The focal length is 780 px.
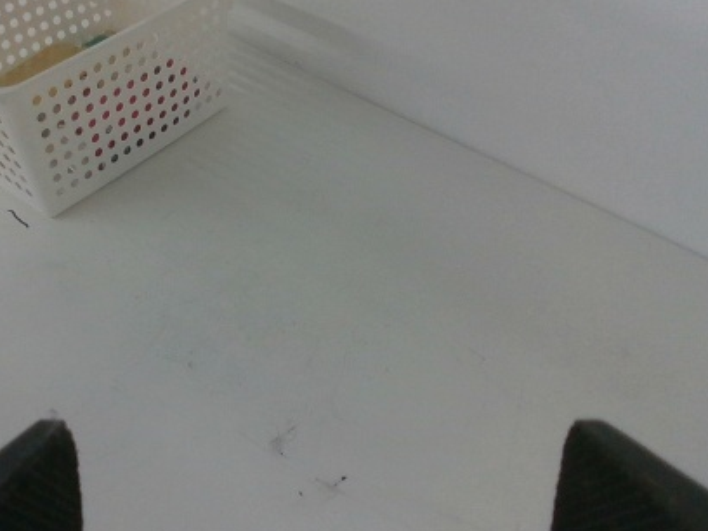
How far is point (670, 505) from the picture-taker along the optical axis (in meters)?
0.09

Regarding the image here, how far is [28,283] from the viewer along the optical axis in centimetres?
62.2

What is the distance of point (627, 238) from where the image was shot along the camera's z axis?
708mm

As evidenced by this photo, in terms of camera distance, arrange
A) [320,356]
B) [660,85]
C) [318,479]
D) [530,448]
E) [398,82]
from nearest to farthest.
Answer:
[318,479] → [530,448] → [320,356] → [660,85] → [398,82]

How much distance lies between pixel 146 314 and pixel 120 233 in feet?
0.32

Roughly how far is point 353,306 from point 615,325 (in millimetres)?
204

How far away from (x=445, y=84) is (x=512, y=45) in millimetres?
89

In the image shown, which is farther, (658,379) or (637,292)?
(637,292)

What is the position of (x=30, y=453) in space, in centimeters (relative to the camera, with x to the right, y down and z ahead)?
(-4.2, 2.4, 9.8)

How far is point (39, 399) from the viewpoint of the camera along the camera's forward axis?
0.55 metres

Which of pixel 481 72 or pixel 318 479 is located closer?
pixel 318 479

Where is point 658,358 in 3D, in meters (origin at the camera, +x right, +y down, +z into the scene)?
(0.228, 0.070, 0.621)

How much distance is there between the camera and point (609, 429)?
0.11m

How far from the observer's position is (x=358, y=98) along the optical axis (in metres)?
0.82

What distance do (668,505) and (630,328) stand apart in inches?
22.68

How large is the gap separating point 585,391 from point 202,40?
0.44 metres

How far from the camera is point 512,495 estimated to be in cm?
52.8

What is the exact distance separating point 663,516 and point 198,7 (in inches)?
25.65

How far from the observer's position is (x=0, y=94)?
556 millimetres

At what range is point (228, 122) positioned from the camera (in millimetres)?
780

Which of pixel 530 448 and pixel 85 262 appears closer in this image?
pixel 530 448

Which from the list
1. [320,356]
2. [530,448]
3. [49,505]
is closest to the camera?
[49,505]

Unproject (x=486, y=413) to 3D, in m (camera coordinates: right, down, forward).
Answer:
(0.094, 0.106, 0.574)
